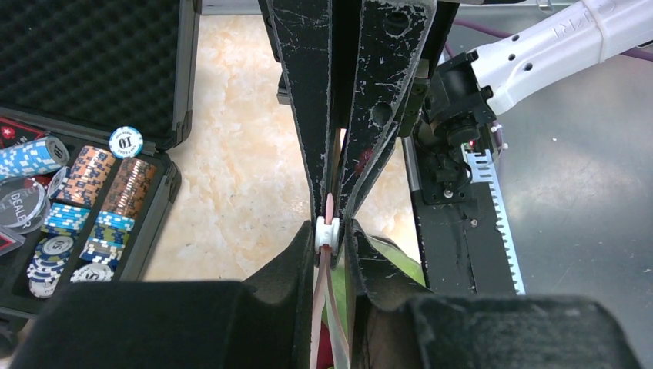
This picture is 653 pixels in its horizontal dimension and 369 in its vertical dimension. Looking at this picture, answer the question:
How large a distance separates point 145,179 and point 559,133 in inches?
23.43

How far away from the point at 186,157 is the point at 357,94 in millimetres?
406

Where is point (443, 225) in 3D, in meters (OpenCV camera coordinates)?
(0.154, 0.057, 0.458)

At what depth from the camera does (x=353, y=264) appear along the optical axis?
94mm

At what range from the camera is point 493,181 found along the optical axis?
19.05 inches

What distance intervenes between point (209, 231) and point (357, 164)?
35.3 centimetres

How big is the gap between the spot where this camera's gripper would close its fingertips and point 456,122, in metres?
0.274

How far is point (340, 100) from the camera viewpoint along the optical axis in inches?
5.03

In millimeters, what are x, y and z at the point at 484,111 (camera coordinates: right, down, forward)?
(165, -80, 358)

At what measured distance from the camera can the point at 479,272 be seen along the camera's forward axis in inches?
17.28

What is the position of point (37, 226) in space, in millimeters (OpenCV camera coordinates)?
(-328, 47, 366)

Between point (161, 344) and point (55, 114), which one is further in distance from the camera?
point (55, 114)

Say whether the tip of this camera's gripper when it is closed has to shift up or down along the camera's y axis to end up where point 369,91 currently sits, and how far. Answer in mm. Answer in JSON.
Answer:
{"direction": "up", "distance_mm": 52}

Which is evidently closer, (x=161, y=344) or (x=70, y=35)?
(x=161, y=344)

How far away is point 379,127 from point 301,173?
35.0 centimetres

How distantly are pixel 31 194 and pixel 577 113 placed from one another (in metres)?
0.762

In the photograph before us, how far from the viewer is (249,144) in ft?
1.565

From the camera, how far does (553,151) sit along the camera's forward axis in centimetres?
50.6

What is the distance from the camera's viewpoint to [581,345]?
30 mm

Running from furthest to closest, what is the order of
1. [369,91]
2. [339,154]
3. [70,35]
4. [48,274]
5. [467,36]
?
[467,36] > [70,35] > [48,274] > [339,154] > [369,91]

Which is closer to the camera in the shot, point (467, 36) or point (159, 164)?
point (159, 164)

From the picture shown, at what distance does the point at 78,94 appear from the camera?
1.354ft

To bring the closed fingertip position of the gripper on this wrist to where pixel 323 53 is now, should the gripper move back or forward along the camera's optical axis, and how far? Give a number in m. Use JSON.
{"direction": "back", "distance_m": 0.039}

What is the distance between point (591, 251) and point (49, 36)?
2.478 ft

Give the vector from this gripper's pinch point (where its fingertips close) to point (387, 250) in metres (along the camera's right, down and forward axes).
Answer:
(0.057, 0.048, 0.189)

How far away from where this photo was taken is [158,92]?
40.7 cm

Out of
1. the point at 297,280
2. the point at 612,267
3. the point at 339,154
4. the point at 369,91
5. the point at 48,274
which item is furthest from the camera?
the point at 612,267
